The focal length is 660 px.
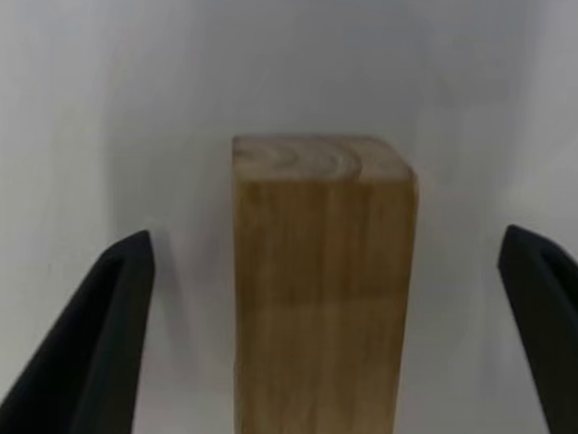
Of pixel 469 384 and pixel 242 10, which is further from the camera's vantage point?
pixel 469 384

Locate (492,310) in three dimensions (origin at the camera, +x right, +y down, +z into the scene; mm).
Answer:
(44, 20, 140)

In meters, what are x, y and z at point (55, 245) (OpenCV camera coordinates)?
(-0.045, 0.006, 0.127)

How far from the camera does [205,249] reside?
0.13 m

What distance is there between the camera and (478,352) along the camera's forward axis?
14.4cm

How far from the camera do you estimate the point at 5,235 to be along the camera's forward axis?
0.413 feet

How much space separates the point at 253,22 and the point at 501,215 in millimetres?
61

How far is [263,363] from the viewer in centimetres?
10.7

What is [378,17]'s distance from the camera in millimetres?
118

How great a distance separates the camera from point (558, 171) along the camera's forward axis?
0.13 meters

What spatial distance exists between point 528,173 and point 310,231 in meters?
0.05

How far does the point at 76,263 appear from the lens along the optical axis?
0.423 feet

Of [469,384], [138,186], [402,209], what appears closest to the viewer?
[402,209]

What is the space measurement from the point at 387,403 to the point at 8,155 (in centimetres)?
8.1

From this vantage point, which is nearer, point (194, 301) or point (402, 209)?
point (402, 209)

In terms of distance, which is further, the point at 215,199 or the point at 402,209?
the point at 215,199

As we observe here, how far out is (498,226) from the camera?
13.3 cm

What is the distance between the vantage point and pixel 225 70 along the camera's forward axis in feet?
0.39

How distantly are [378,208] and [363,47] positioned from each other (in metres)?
0.03

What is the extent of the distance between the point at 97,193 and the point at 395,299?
0.193 feet

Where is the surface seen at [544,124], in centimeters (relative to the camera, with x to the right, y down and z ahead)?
(4.8, -1.7, 12.7)

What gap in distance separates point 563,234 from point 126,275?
0.288 feet

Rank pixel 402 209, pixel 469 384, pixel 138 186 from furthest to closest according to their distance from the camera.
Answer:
pixel 469 384 > pixel 138 186 > pixel 402 209
